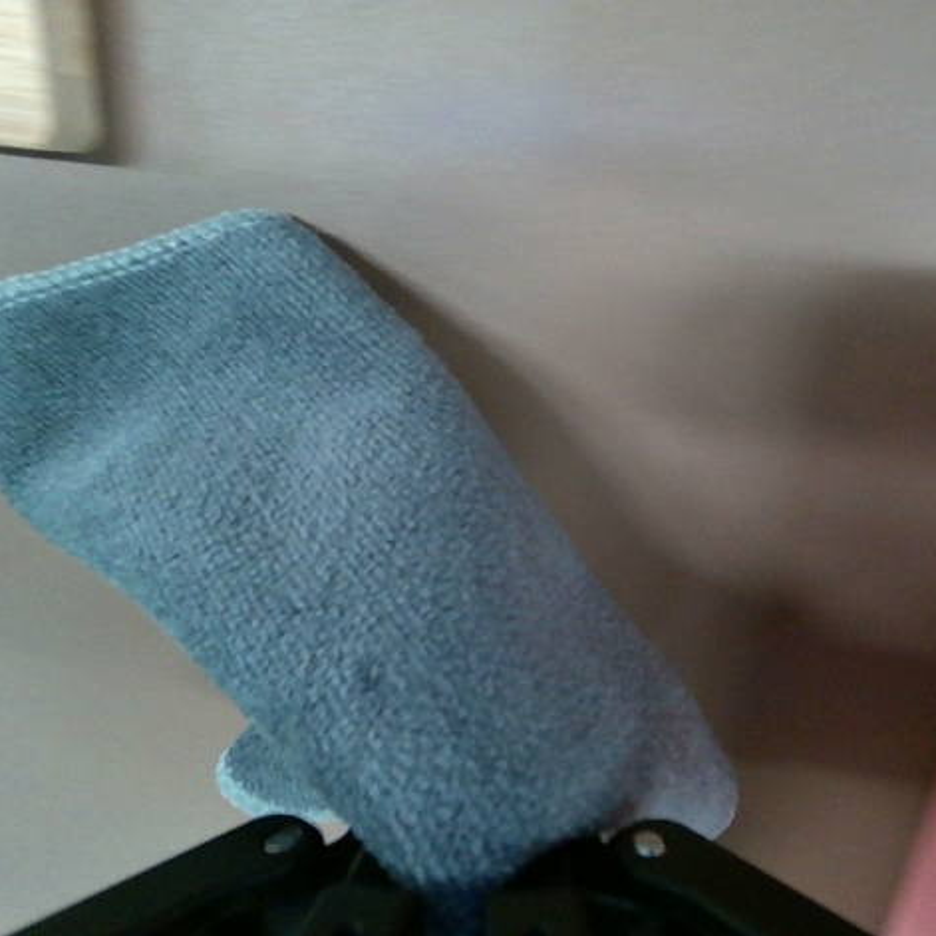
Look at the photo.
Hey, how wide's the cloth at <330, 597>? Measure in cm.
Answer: Around 6.1 centimetres
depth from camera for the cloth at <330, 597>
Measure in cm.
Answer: Around 11.8 centimetres
